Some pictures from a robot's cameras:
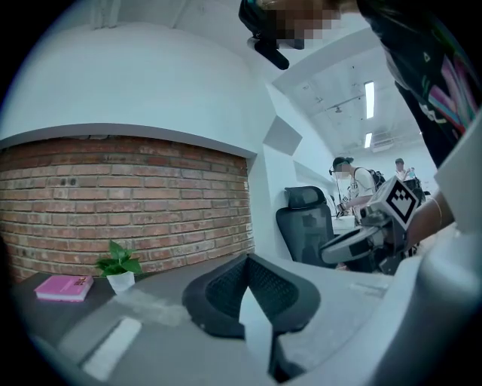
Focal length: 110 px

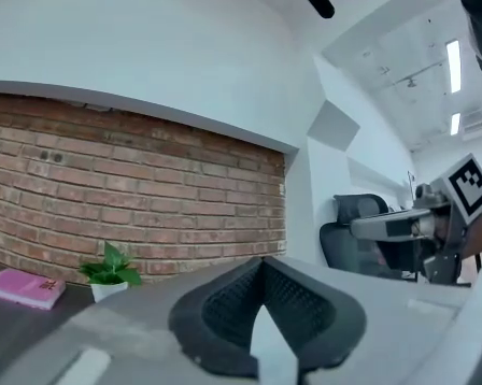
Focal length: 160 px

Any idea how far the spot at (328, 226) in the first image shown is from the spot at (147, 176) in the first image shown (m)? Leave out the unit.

1.208

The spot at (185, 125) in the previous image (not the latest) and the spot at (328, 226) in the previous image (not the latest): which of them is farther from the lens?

spot at (328, 226) in the previous image (not the latest)

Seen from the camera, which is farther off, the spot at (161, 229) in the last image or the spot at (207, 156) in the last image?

spot at (207, 156) in the last image

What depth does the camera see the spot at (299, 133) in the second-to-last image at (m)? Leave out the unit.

0.808

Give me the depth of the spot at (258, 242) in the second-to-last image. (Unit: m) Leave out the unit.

0.769

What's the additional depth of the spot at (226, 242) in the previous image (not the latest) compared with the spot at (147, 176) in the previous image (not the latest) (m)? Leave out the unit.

0.215

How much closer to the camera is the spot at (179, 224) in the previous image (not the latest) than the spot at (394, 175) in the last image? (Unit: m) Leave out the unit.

0.962

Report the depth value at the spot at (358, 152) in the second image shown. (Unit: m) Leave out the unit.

1.079

